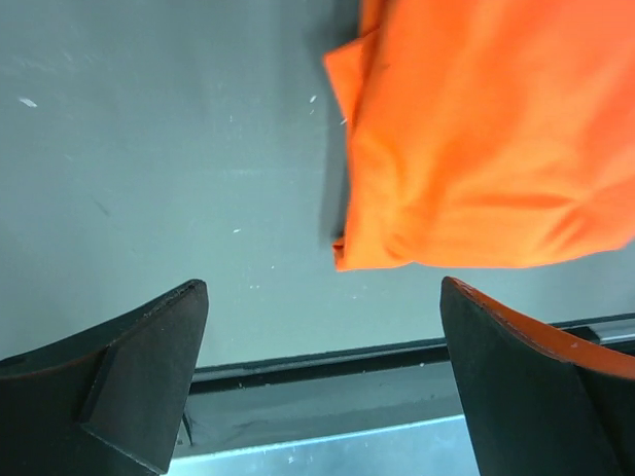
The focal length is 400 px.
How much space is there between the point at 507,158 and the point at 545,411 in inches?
6.03

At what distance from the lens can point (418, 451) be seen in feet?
1.720

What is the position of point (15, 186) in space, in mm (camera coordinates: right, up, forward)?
(-156, 27, 206)

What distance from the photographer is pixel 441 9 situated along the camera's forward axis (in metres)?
0.148

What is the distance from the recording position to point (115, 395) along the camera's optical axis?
0.085 m

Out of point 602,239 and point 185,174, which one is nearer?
point 185,174

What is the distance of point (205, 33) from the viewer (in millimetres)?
175

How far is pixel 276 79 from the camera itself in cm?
19.3

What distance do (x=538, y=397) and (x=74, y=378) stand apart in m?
0.089

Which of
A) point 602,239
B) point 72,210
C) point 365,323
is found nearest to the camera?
point 72,210

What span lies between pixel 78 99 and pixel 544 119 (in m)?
0.218

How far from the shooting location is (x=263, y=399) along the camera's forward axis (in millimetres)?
379

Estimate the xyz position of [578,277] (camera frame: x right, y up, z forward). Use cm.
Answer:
(22.6, -3.4, 34.3)

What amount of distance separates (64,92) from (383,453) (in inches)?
20.12

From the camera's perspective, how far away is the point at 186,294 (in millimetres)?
128

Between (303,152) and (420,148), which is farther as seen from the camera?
(303,152)

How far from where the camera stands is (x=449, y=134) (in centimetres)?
19.3

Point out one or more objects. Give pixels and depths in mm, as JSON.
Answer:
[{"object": "orange t-shirt", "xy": [489, 133], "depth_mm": 191}]
